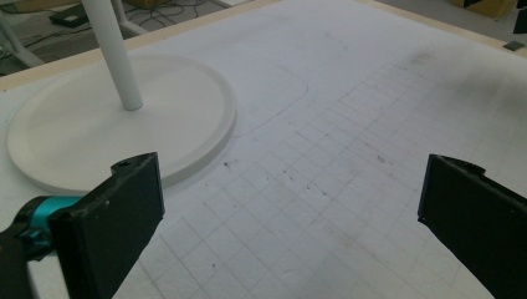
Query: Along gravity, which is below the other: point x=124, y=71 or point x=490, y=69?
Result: point x=490, y=69
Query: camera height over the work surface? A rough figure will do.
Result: approximately 7 inches
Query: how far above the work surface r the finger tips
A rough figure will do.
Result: approximately 4 inches
